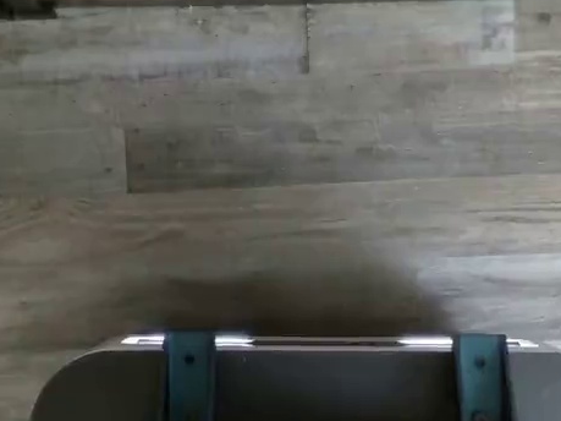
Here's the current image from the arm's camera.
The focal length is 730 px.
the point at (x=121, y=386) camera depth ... 60.5 cm.
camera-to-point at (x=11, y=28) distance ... 95.3 cm.
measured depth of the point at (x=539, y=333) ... 93.7 cm.
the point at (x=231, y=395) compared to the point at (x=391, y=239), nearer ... The point at (x=231, y=395).
